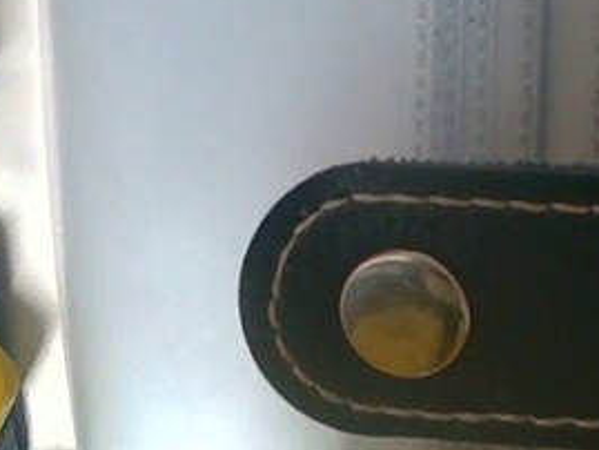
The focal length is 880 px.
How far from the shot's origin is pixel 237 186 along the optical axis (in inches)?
3.77

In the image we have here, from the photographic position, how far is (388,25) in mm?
81

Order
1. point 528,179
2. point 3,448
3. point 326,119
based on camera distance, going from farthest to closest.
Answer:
point 3,448 > point 326,119 > point 528,179

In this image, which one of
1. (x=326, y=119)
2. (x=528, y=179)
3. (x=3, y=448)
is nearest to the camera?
(x=528, y=179)

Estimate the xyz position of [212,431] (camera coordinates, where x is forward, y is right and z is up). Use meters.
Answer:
(0.109, -0.010, -0.025)

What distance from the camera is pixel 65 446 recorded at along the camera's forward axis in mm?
132

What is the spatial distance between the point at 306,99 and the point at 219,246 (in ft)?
0.071

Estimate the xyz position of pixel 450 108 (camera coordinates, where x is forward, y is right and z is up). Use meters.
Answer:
(0.079, 0.014, 0.011)

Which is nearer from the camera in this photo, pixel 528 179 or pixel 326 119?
pixel 528 179

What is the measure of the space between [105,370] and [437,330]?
6.6cm

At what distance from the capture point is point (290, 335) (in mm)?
65

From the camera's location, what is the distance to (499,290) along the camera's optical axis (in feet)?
0.201

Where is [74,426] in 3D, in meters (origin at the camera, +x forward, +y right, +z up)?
(0.129, -0.032, -0.028)

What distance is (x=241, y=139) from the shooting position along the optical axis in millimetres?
94

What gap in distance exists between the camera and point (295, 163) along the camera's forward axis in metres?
0.090

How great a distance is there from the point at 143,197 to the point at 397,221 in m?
0.050

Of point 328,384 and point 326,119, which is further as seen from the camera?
point 326,119

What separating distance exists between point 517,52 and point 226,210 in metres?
0.038

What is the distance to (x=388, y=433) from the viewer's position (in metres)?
0.066

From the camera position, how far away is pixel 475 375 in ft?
0.208

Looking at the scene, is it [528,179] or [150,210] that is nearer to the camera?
[528,179]

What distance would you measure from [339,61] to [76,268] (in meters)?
0.049
